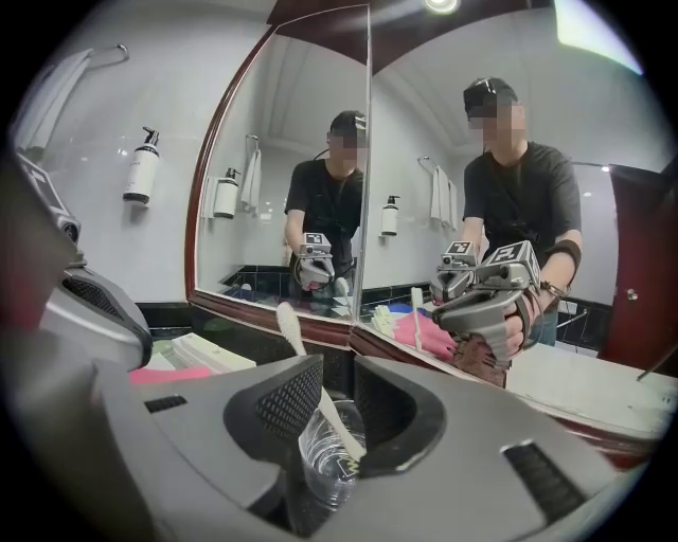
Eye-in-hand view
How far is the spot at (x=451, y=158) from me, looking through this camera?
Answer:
Its depth is about 112.4 cm.
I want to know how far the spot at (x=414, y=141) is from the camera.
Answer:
It's about 74.8 cm away.
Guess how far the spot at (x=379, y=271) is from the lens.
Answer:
68.1 cm or so.
